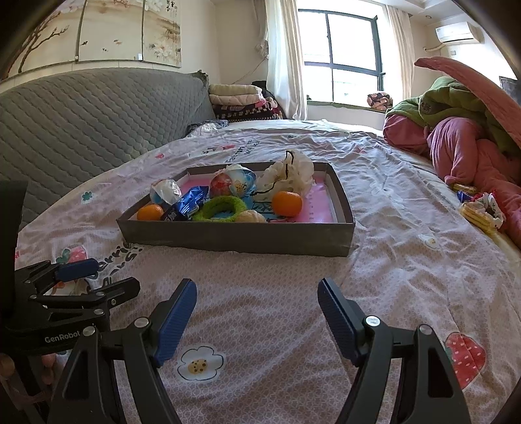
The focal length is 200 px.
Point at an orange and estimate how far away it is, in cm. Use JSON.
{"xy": [286, 204], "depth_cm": 23.4}
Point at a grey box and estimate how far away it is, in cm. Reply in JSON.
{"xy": [315, 239], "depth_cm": 18.5}
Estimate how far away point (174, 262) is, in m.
0.199
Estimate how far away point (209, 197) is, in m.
0.310
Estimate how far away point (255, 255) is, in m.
0.198
